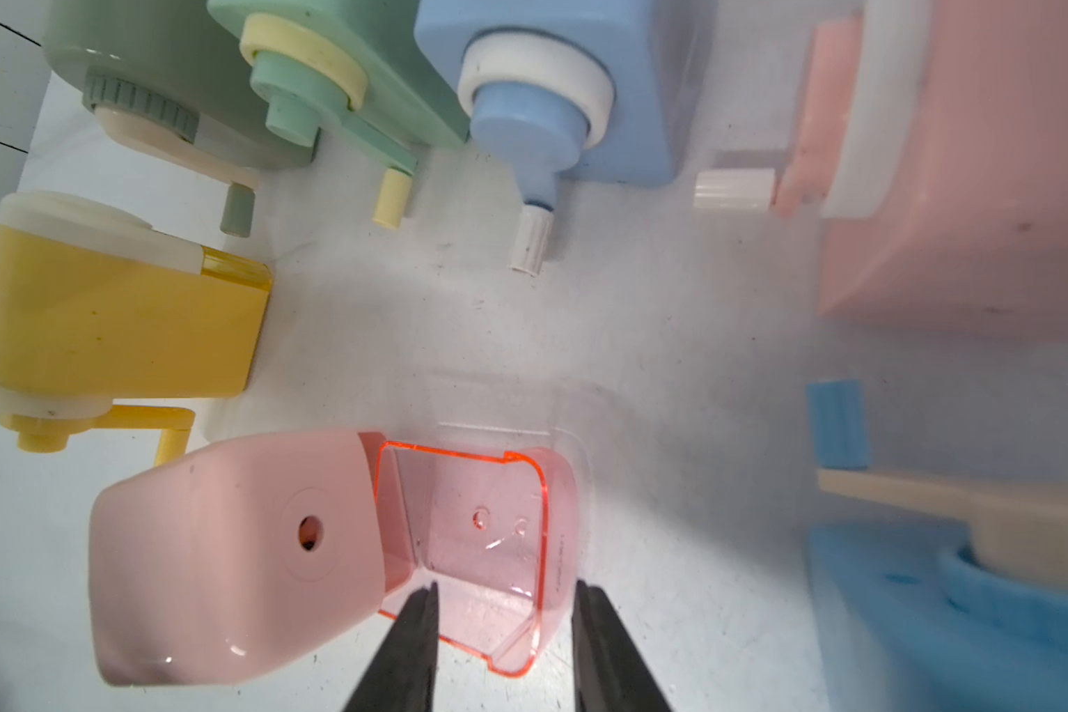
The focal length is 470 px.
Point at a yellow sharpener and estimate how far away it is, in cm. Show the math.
Location: (118, 310)
Endpoints: (90, 428), (142, 221)
Apparent size = √((142 − 90)² + (428 − 221)²) = 213 px
Real size ≈ 7.6 cm
Depth = focal length × real size ÷ apparent size = 470 × 7.6 ÷ 213 = 16.8 cm
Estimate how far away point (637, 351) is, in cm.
15.0
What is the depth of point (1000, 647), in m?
0.06
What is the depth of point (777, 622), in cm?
12.9
